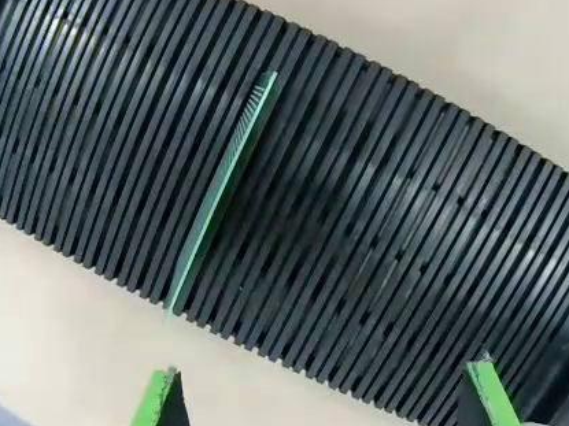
How far away from the viewer does the PCB seen at (225, 186) sit?
approximately 26.5 cm
From where this photo was taken, how far away is the rack seen at (436, 259)?
approximately 26.3 cm
What distance is there between the PCB seen at (225, 186) and the rack seen at (436, 259)?
approximately 12.1 cm
How far back from the lens is point (560, 104)?
approximately 26.4 cm
depth of point (353, 322)
approximately 27.3 cm
How far is point (58, 239) away from point (560, 104)?
approximately 31.6 cm
